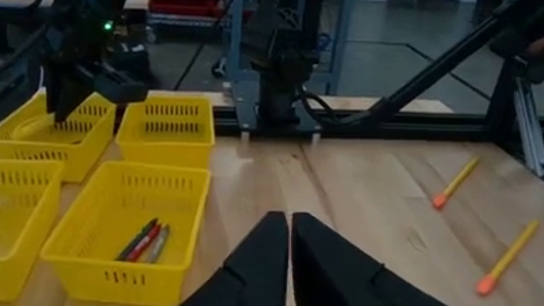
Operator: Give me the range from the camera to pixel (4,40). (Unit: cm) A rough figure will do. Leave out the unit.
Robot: 223
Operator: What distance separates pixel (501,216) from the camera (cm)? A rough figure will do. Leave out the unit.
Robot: 53
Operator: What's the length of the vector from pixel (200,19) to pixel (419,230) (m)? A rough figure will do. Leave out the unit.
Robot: 3.42
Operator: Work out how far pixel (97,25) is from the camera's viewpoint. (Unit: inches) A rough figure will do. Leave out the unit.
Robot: 18
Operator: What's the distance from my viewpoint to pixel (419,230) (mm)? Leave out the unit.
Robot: 494
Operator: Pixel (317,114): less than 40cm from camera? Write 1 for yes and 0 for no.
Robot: 0
